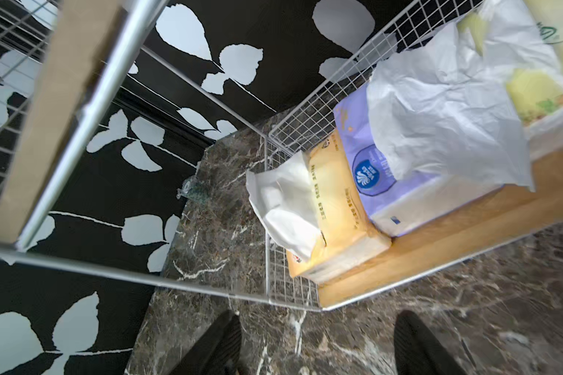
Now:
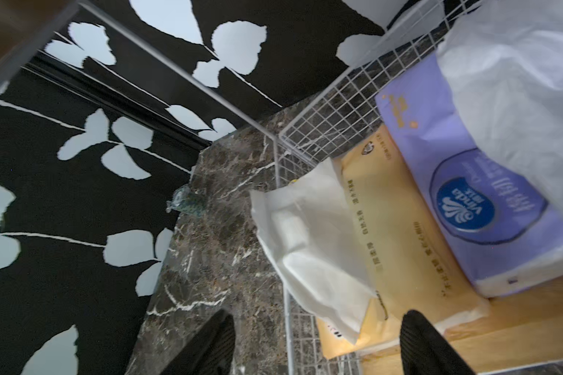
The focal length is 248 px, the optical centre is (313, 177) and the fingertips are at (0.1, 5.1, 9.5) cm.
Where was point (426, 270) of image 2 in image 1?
[347, 215]
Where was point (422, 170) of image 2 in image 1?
[350, 156]
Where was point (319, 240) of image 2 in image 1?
[288, 201]
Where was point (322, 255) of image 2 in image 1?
[289, 210]
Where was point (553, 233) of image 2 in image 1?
[402, 187]
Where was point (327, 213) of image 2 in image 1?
[296, 187]
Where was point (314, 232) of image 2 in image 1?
[286, 197]
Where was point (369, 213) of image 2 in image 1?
[321, 184]
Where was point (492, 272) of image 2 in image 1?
[376, 211]
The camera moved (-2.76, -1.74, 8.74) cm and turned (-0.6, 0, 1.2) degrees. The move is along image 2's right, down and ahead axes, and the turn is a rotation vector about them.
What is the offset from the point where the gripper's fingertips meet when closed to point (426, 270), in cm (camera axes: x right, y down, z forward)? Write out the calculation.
Same point in image 1: (347, 215)
Lens distortion: small
Corrected for the turn = (347, 215) rotated by (0.6, 0, -1.2) degrees = (348, 212)
Parallax in x = 348 - 426 = -78 px
Pixels from centre = 348 - 313 = 35 px
Depth = (focal length * move right - pixels from centre * move ahead) / parallax = (248 * (-2.76) - 35 * 8.74) / (-78) = (-684.48 - 305.9) / (-78) = -990.38 / (-78) = 12.7 cm
Right of the camera ≈ 5.8 cm
Down from the camera ≈ 4.4 cm
Offset = (right, down, depth) - fingertips = (5.8, 4.4, 12.7) - (0.1, 5.1, 9.5) = (5.7, -0.7, 3.2) cm
If I closed now, would that point be between the fingertips? no
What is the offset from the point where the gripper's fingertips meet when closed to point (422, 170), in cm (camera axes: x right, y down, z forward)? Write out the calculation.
Same point in image 1: (350, 156)
Lens distortion: small
Corrected for the turn = (350, 156) rotated by (0.6, 0, -1.2) degrees = (350, 153)
Parallax in x = 350 - 422 = -72 px
Pixels from centre = 350 - 313 = 37 px
Depth = (focal length * move right - pixels from centre * move ahead) / parallax = (248 * (-2.76) - 37 * 8.74) / (-72) = (-684.48 - 323.38) / (-72) = -1007.86 / (-72) = 14.0 cm
Right of the camera = (x - centre x) * depth / focal length = (422 - 313) * 14.0 / 248 = 6.2 cm
Down from the camera = (y - centre y) * depth / focal length = (170 - 177) * 14.0 / 248 = -0.4 cm
Offset = (right, down, depth) - fingertips = (6.2, -0.4, 14.0) - (0.1, 5.1, 9.5) = (6.1, -5.5, 4.5) cm
If I closed now, would that point be between the fingertips? no
